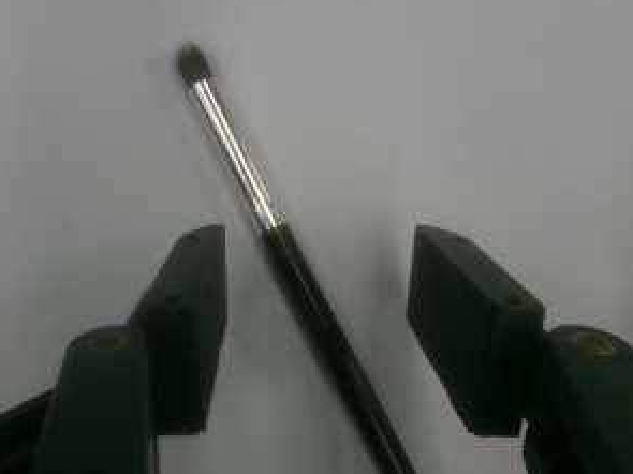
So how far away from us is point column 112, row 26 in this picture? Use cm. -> Roughly 11.2 cm
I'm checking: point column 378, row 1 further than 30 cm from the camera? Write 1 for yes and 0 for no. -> 0
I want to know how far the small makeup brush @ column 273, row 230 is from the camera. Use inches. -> Roughly 4.5 in
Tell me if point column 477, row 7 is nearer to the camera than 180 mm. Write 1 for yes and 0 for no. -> 1
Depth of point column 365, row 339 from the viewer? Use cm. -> Roughly 11.6 cm
